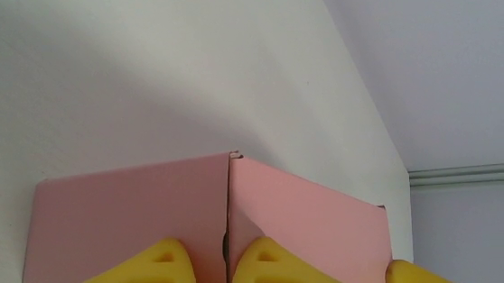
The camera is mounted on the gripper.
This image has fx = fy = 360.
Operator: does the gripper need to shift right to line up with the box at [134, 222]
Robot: No
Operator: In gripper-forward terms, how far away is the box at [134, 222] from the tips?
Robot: 1.1 cm
